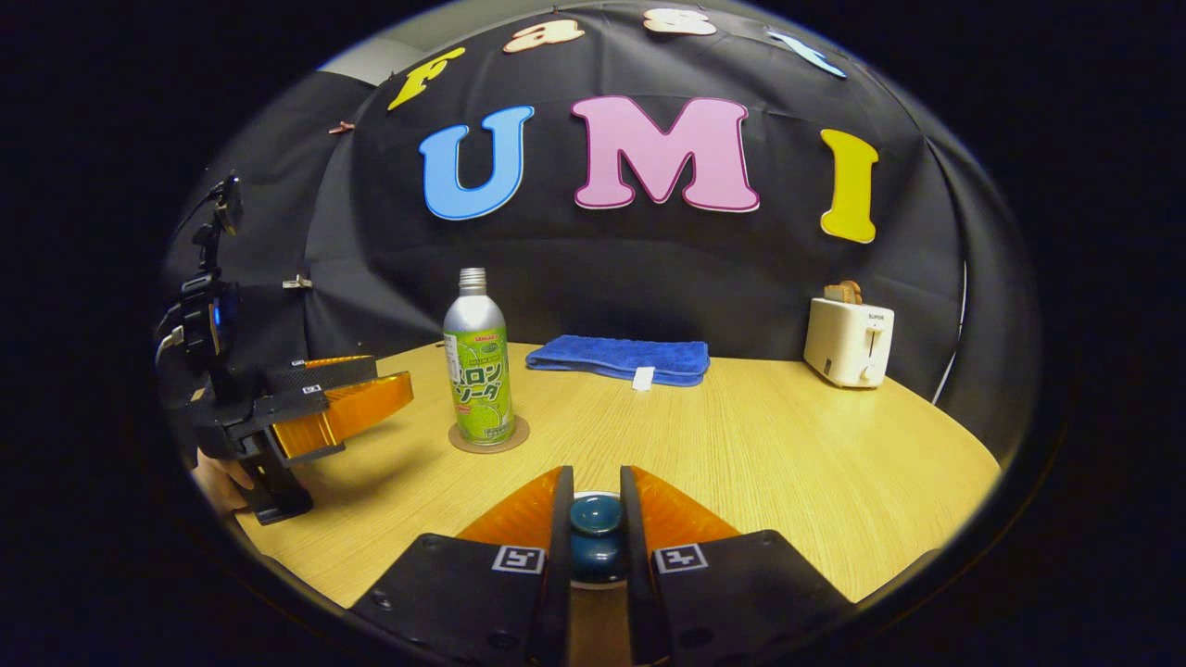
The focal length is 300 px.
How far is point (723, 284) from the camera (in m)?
0.60
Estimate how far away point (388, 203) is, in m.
0.61
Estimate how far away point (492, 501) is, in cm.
20.3
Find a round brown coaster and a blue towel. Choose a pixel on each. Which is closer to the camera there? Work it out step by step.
Round brown coaster: pixel (512, 443), depth ≈ 30.4 cm
Blue towel: pixel (611, 358), depth ≈ 62.5 cm
Depths: 30.4 < 62.5
Closer to the camera: round brown coaster
